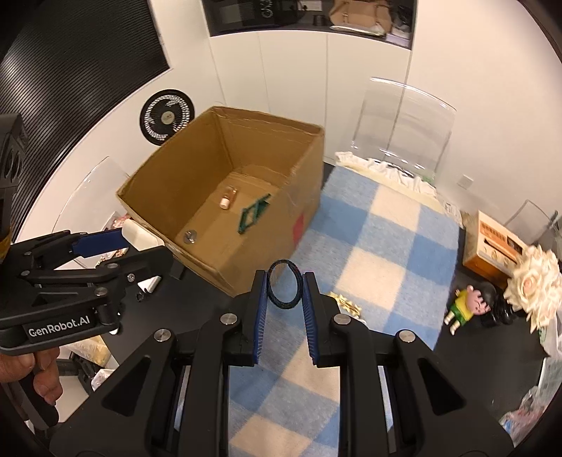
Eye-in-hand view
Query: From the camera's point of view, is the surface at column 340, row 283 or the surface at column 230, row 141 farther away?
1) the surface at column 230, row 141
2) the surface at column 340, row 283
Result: 1) the surface at column 230, row 141
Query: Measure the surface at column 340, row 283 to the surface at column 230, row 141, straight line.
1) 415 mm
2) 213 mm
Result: 1) 415 mm
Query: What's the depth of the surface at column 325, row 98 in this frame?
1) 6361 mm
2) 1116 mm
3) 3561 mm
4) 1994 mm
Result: 2) 1116 mm
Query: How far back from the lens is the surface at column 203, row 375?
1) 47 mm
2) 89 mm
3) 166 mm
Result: 1) 47 mm
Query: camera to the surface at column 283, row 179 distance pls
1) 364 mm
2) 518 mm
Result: 2) 518 mm
